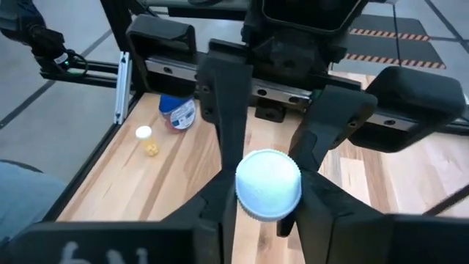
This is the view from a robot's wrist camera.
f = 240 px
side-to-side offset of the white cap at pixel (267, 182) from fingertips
right: 0.1 centimeters
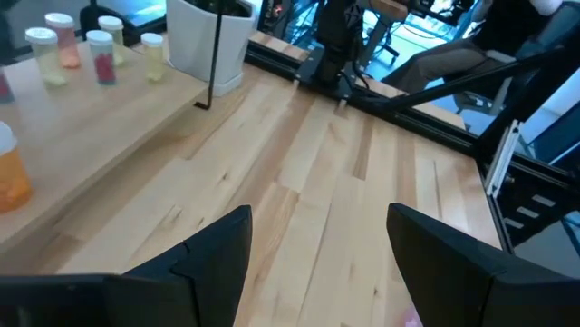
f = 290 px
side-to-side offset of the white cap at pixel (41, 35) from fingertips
left: 28.7 centimeters
